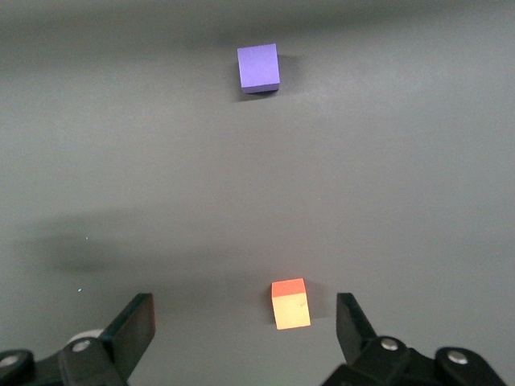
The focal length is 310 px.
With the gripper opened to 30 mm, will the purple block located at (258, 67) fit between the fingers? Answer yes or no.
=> no
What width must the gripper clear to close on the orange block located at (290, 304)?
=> 64 mm
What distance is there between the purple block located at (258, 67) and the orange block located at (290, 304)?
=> 403 mm
